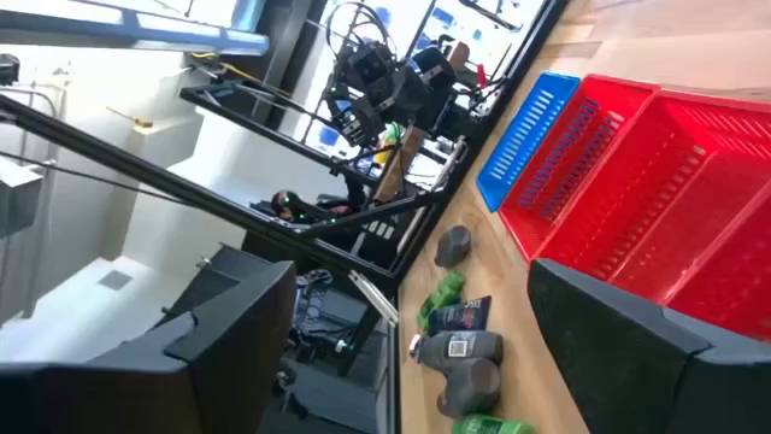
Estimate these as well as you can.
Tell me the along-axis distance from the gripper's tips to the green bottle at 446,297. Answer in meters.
roughly 0.372 meters
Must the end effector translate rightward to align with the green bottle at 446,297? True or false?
true
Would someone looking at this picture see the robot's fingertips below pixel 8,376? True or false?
false
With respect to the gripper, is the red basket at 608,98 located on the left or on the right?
right
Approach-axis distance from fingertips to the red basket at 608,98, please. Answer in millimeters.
roughly 260 millimeters
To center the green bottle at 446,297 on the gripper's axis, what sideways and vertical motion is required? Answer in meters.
right 0.076 meters; down 0.239 meters
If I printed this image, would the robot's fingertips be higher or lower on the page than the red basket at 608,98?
lower
